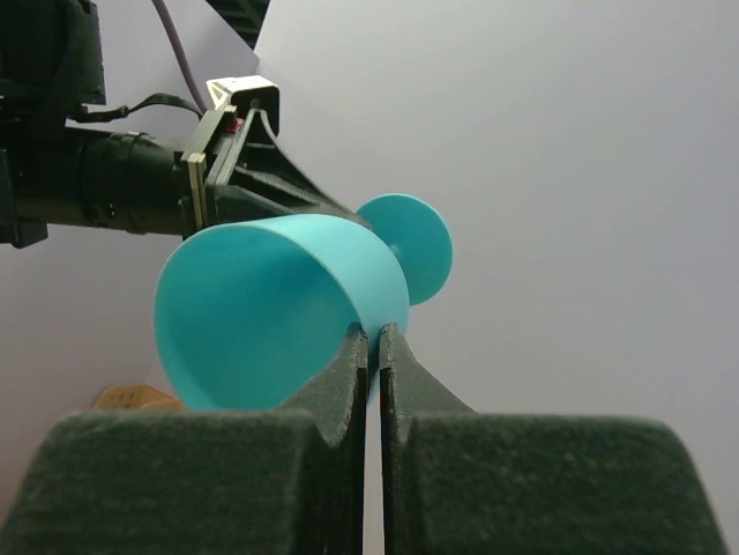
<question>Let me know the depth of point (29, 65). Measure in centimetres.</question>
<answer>21.8</answer>
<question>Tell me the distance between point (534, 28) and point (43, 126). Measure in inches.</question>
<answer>26.7</answer>
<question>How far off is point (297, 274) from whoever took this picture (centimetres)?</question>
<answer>19.5</answer>
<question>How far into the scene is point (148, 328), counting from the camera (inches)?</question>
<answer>31.3</answer>
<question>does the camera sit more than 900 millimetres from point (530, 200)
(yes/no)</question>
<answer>No.</answer>
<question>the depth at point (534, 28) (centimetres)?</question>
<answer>67.9</answer>
